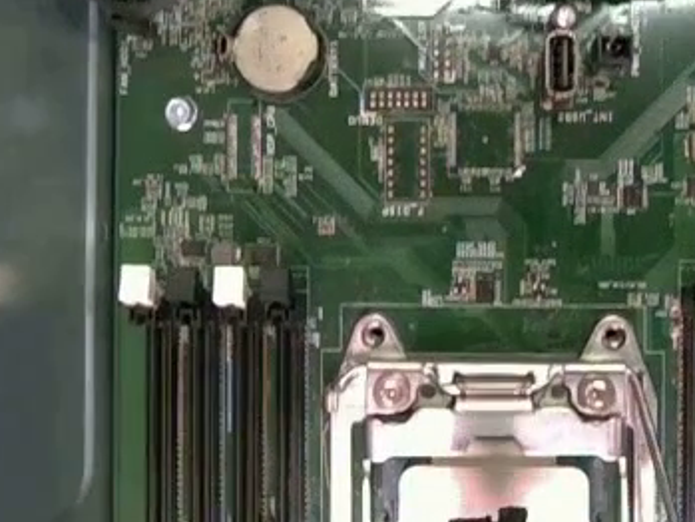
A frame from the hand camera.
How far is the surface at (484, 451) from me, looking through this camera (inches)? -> 7.0 in
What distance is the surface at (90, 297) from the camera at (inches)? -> 7.5 in
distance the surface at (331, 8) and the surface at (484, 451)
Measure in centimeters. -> 10.9 cm
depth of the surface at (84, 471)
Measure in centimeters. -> 19.1 cm
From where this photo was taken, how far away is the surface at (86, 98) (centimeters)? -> 18.9 cm
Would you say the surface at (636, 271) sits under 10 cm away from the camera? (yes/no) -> no
